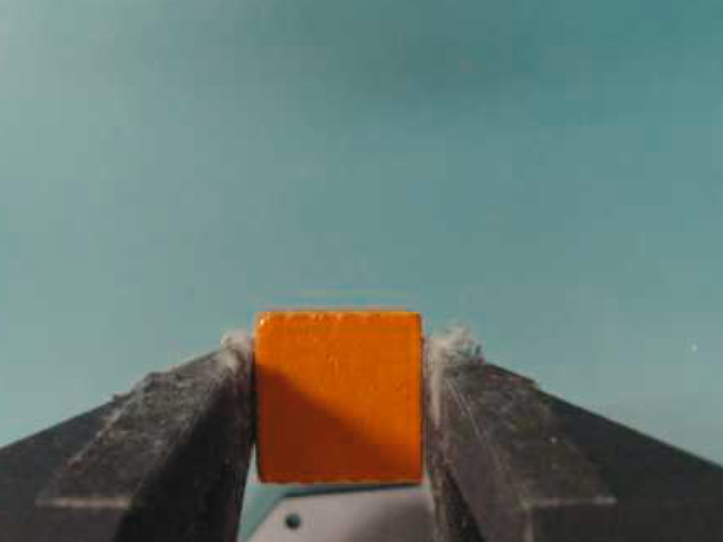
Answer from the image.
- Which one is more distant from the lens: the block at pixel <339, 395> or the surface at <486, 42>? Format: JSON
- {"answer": "surface at <486, 42>"}
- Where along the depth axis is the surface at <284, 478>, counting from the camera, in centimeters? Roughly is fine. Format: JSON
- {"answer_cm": 15}
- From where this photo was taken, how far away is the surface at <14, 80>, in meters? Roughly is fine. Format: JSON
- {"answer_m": 0.34}
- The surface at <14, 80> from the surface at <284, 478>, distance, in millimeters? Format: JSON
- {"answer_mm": 225}
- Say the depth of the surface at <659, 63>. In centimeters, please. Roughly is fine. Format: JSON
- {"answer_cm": 32}
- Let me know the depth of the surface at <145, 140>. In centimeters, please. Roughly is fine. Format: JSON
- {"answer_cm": 33}
